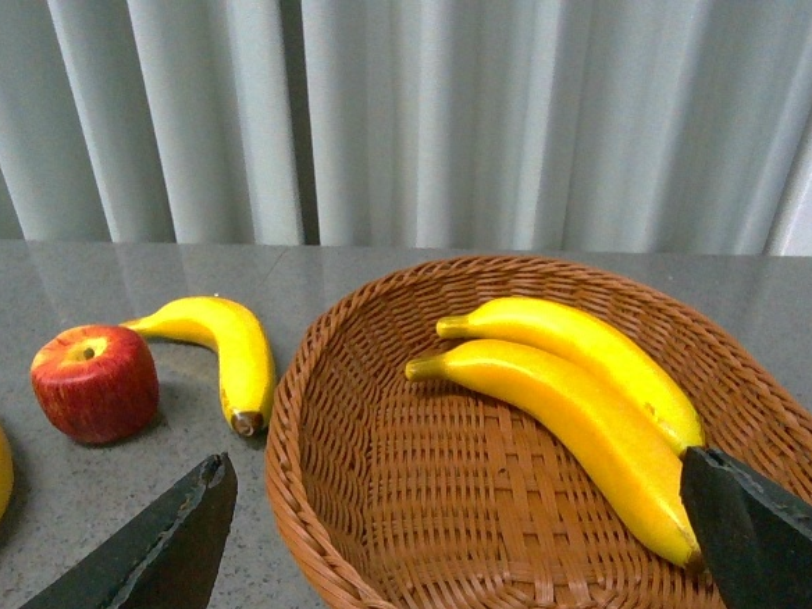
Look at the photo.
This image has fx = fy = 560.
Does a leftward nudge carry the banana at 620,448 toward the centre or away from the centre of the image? toward the centre
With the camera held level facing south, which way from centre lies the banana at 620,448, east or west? west
